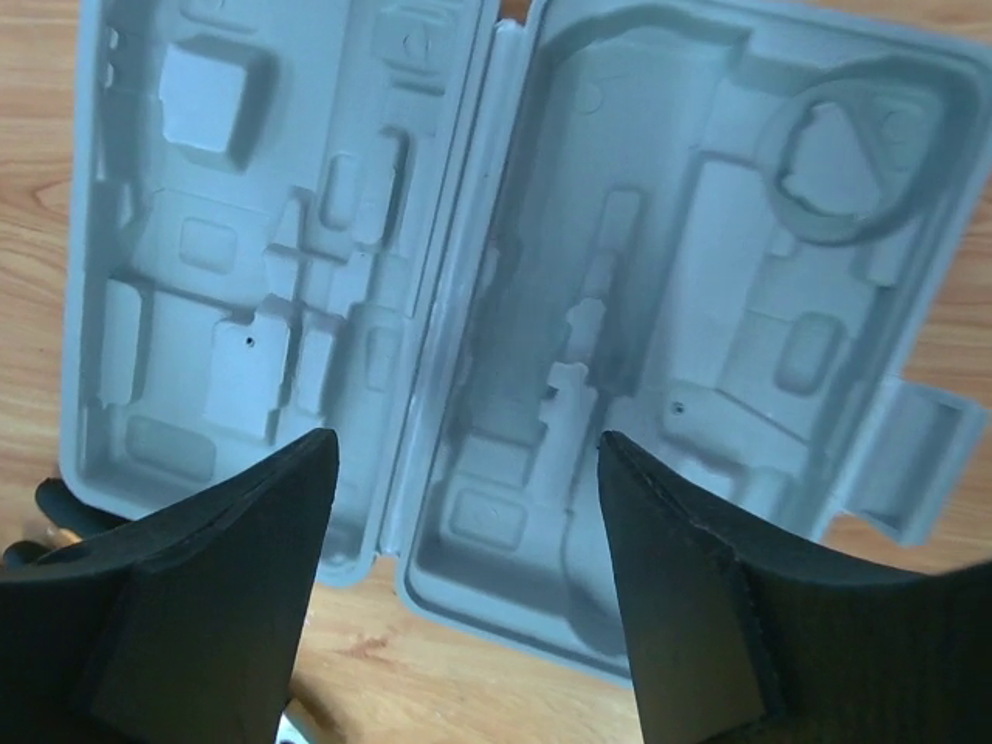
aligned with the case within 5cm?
no
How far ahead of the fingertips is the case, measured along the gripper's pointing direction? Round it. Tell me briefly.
Around 5cm forward.
